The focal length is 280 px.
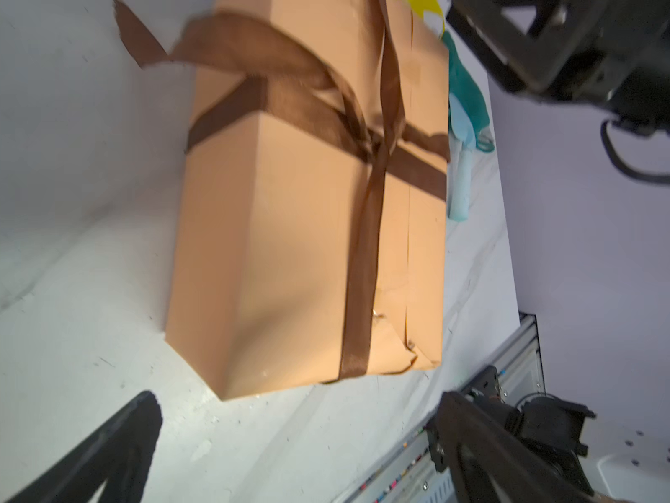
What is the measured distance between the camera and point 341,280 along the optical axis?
0.149 m

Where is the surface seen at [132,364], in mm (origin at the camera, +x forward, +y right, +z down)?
(193, -150, 79)

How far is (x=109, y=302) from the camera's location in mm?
185

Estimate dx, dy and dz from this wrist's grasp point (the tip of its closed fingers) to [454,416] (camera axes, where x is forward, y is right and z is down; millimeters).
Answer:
(-1, 48, -1)

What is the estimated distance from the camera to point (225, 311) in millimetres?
120

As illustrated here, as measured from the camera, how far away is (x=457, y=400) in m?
0.095

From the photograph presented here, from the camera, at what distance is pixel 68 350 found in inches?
6.69

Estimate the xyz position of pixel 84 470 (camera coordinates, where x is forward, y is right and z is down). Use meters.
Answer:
(0.057, -0.056, 0.046)

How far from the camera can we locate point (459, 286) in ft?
1.623

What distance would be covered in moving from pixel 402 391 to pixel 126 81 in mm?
431

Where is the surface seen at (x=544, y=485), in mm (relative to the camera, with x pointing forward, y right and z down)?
(68, 45, 48)

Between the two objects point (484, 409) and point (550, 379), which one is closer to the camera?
point (484, 409)

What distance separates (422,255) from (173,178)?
7.81 inches

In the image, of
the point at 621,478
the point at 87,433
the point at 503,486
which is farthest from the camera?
the point at 621,478

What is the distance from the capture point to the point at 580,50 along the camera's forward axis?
151 mm

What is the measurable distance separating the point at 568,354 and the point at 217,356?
0.786 metres

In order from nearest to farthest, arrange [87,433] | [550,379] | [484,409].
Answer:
[87,433], [484,409], [550,379]

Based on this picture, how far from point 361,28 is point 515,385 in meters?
0.676

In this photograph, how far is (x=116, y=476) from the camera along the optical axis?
0.066 metres

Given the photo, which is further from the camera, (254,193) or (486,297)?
(486,297)

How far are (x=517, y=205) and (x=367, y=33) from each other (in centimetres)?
61.9

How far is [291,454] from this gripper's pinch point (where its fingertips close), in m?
0.232

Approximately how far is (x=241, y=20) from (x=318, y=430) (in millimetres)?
328

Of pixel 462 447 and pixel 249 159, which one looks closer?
pixel 462 447

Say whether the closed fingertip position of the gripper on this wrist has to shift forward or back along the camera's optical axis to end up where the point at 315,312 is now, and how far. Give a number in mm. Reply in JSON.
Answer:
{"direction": "forward", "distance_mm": 43}

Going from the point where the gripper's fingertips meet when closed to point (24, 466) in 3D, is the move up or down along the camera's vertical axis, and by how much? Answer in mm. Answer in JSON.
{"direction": "down", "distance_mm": 77}

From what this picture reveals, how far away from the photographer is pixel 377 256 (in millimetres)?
163
